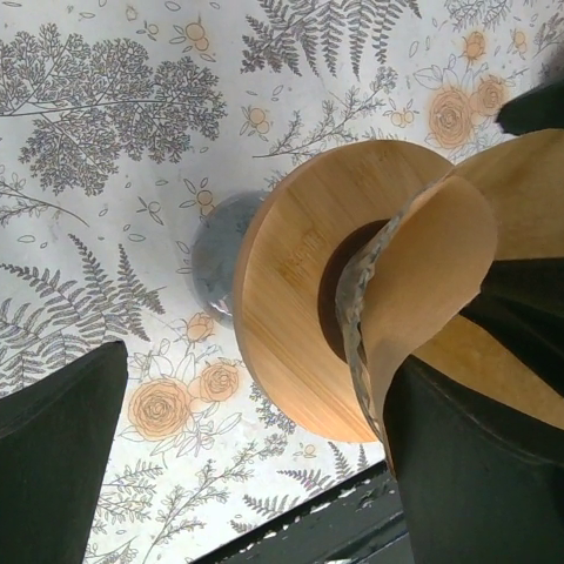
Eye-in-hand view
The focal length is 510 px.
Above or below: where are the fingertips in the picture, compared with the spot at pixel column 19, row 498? above
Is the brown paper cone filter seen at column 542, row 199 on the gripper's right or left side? right
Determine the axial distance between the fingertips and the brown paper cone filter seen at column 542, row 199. 2.1 cm
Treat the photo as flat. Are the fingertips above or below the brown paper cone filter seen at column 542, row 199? below
